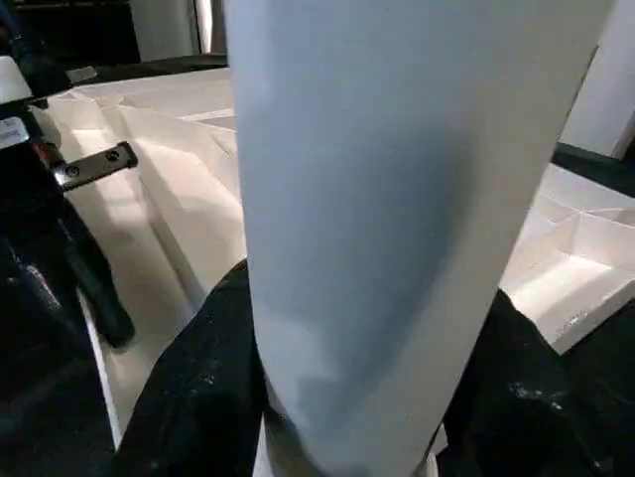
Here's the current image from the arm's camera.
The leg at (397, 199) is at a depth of 4.8 cm.
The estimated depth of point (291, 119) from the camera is 4.7 cm.
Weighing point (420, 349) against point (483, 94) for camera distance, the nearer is point (483, 94).
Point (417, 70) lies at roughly 4.1 cm from the camera.
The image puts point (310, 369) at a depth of 6.5 cm.
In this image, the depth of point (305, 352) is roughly 6.4 cm.
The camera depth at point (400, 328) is 5.9 cm.
